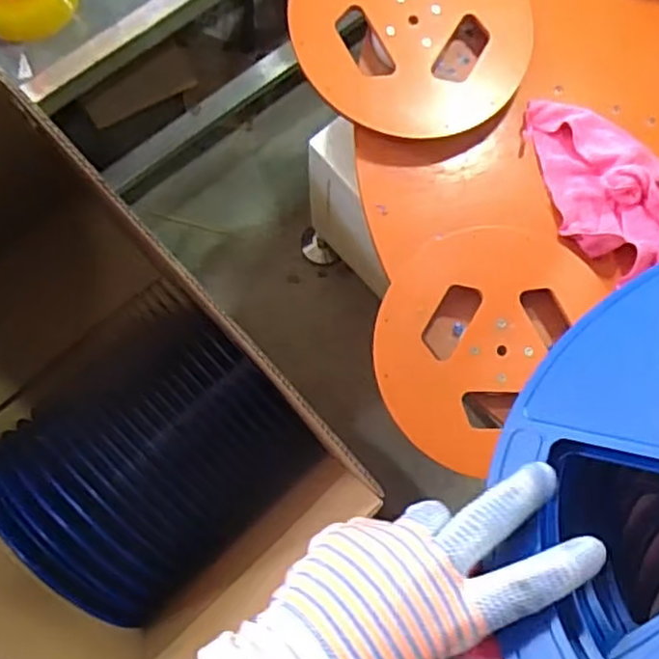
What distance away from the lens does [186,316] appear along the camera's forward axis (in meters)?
0.921

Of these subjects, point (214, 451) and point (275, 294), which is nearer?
point (214, 451)

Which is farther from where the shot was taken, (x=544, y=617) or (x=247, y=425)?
(x=247, y=425)

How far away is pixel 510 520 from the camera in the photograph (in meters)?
0.302

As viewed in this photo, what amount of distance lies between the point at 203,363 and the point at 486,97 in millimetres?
484

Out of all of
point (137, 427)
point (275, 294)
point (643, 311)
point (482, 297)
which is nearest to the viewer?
point (643, 311)

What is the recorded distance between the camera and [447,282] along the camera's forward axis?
73.1 centimetres

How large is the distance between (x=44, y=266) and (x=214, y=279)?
0.282 m

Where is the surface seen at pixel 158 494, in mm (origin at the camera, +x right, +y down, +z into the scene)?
(-221, 217, 895)

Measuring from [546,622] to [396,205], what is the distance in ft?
1.891

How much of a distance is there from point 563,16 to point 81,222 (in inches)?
29.20

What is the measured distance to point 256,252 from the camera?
129.5cm

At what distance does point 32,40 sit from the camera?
0.892 m

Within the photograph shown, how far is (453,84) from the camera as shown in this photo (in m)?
0.795

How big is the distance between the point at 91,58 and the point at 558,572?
0.847 m

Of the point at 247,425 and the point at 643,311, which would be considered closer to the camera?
the point at 643,311

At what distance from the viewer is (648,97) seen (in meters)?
0.822

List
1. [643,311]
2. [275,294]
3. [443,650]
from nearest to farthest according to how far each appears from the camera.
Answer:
[443,650] → [643,311] → [275,294]

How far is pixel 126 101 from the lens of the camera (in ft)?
3.796

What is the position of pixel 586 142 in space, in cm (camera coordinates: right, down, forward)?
(30.4, -22.1, 78.7)

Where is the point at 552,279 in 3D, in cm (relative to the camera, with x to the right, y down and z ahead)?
(24.9, -5.6, 73.5)

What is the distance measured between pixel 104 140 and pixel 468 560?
3.428 feet

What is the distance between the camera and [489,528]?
11.71 inches
